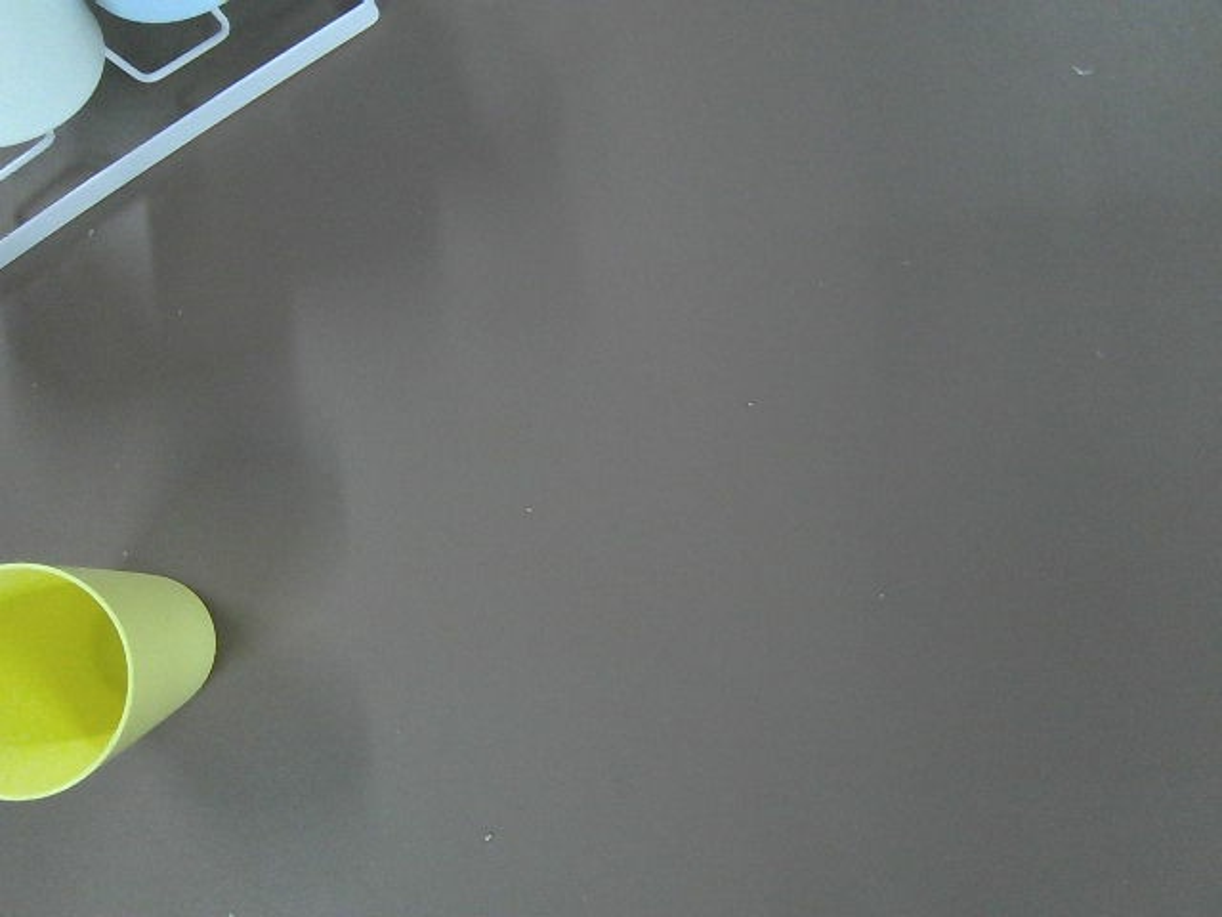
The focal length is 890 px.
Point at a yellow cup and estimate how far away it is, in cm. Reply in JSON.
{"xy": [79, 681], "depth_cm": 34.4}
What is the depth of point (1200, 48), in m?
0.370
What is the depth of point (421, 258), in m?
0.367
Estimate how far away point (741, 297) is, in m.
0.365
